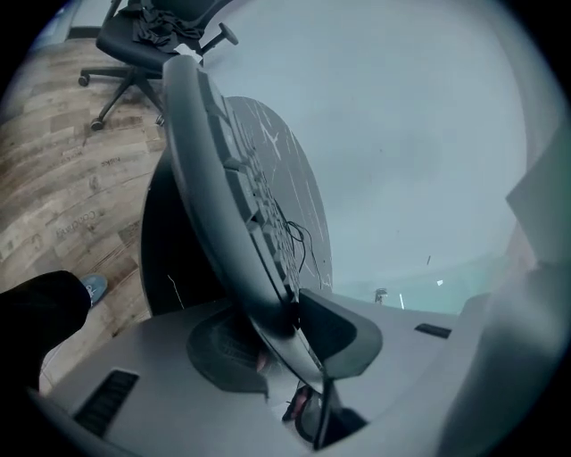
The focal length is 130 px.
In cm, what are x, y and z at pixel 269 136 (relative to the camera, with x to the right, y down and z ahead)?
(-3.4, -20.2, 26.8)

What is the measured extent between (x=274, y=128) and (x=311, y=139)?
416 mm

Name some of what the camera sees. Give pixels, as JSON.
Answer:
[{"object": "keyboard", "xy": [223, 178]}]

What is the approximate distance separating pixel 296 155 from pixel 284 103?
41.9 cm

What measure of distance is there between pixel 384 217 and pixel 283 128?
71.8 cm

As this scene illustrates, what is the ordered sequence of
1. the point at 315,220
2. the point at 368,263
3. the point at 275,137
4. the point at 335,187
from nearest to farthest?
1. the point at 275,137
2. the point at 315,220
3. the point at 335,187
4. the point at 368,263

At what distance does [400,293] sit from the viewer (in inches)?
34.95

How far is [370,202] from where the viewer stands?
0.680 meters

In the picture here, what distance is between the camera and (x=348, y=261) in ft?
2.962

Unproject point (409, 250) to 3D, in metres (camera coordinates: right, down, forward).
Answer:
(0.850, 0.163, 0.718)

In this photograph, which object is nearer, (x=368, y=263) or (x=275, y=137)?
(x=275, y=137)

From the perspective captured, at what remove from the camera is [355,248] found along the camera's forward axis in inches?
33.04

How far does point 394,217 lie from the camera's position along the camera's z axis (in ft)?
2.193

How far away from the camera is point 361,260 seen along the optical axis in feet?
2.835

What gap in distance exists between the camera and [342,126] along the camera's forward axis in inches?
21.57

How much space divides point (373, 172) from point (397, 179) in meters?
0.144

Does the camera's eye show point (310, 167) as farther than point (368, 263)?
No

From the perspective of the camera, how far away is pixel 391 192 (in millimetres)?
617
